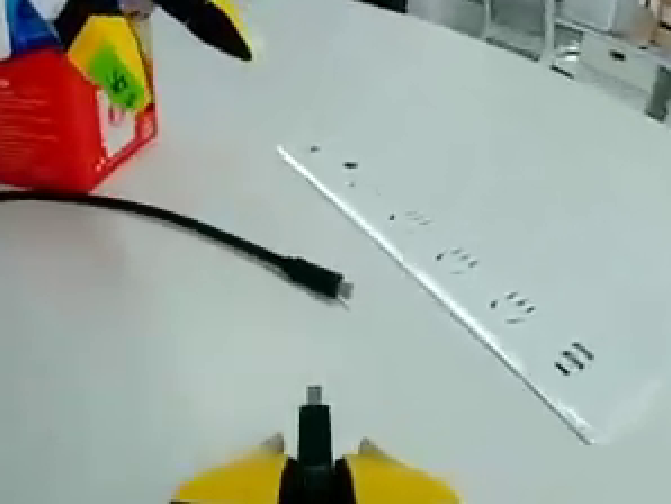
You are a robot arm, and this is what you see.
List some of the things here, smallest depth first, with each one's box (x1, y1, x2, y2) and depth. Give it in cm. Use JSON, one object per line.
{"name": "white power strip", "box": [279, 133, 669, 443], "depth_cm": 26.3}
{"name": "white drawer cabinet", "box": [579, 34, 660, 97], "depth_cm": 168.4}

